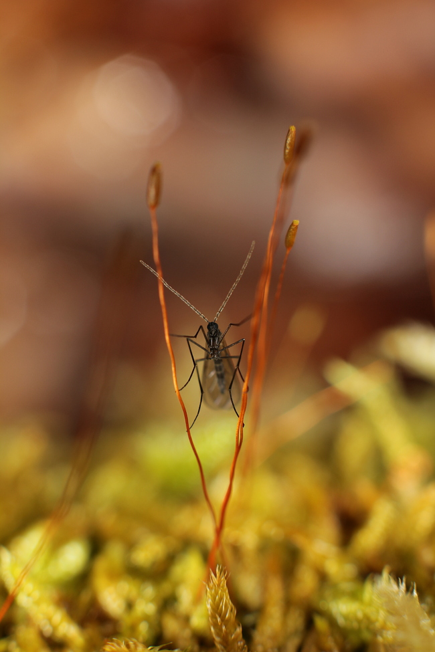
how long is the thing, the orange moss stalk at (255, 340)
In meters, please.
0.02 m
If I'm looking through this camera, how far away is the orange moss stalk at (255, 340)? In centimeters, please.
2 cm
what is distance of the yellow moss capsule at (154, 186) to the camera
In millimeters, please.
17 mm
